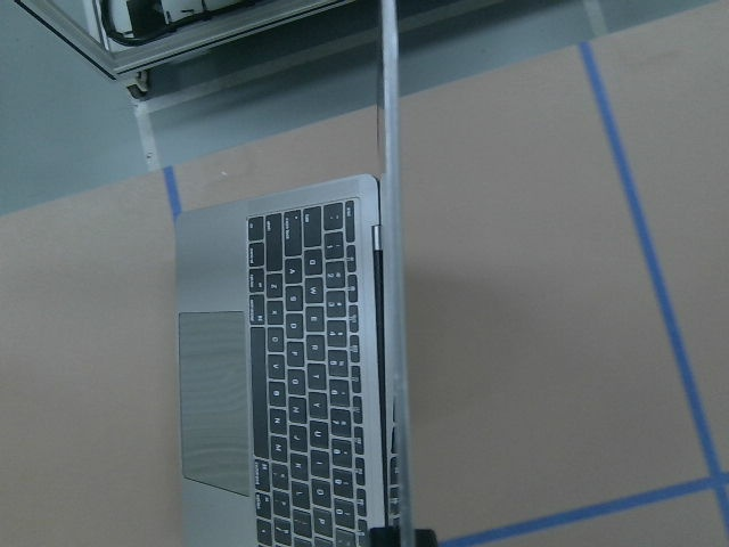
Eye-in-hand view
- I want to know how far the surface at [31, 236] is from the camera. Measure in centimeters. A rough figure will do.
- around 52 cm
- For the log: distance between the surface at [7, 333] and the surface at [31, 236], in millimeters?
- around 96 mm
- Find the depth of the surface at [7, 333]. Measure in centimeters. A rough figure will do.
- around 51 cm
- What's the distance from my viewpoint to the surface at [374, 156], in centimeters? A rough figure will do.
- around 49 cm
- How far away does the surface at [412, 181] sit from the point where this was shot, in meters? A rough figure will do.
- around 0.49 m
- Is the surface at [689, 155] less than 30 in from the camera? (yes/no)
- yes
